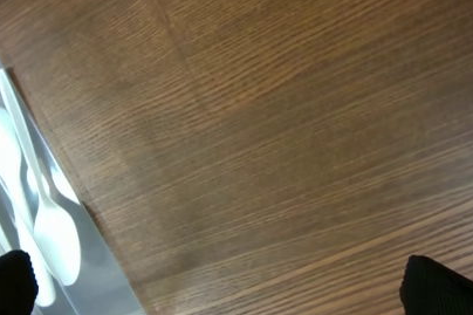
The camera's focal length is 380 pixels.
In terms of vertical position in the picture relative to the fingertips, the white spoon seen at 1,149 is further up.
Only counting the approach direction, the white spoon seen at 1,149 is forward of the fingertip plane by 7.3 inches.
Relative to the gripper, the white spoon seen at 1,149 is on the left.
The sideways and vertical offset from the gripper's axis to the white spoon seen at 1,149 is 6.6 inches left and 2.4 inches down.
